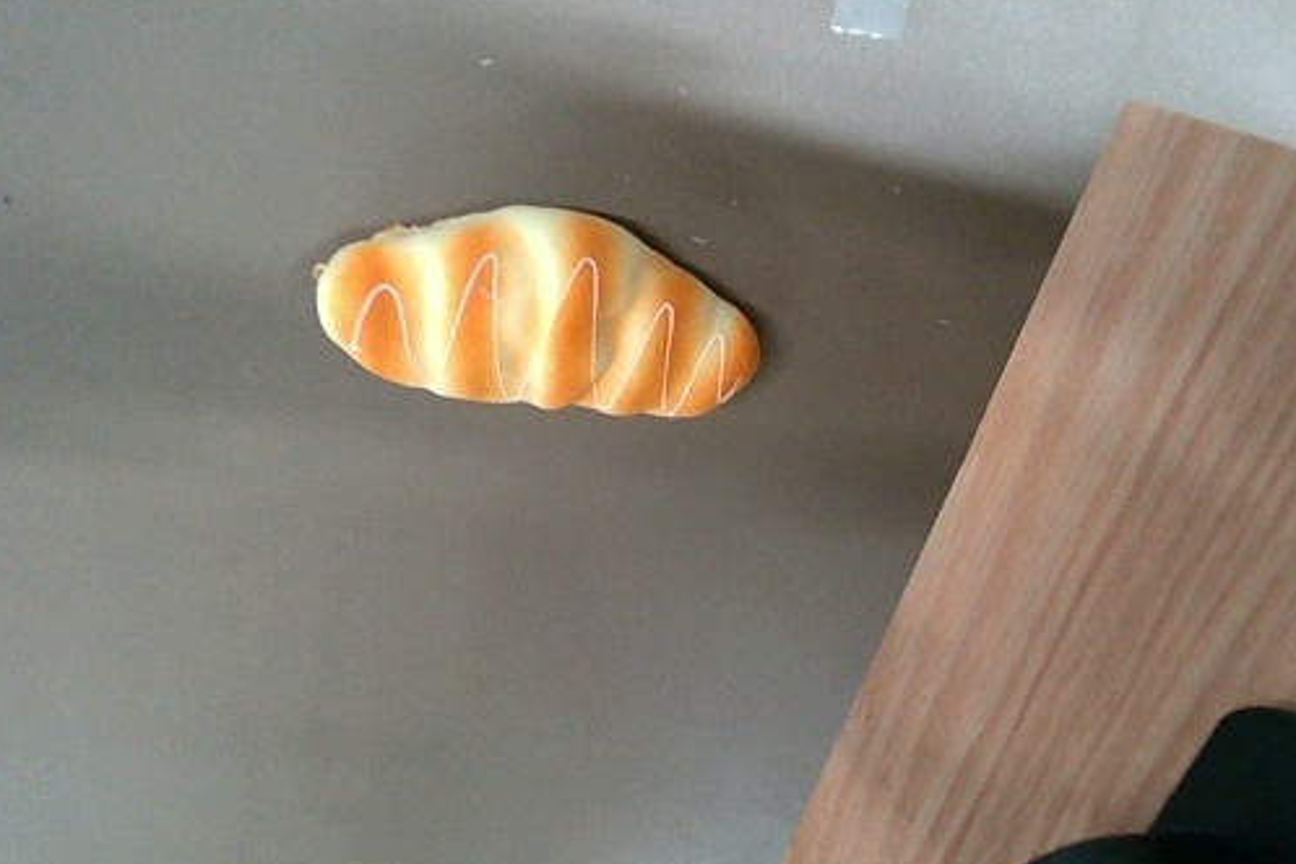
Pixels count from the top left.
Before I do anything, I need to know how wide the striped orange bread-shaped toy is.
approx. 5.9 cm
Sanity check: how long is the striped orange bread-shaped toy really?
approx. 13.4 cm
